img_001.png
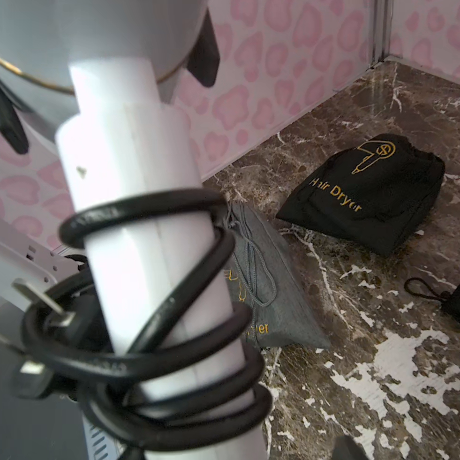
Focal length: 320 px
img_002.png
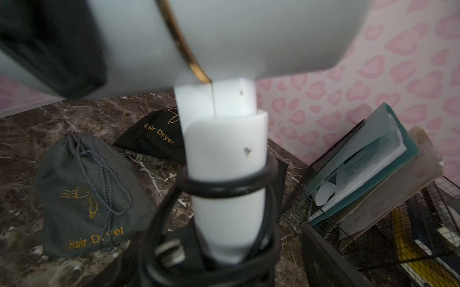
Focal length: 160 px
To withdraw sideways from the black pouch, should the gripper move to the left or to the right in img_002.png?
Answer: right
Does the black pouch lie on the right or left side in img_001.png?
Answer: right
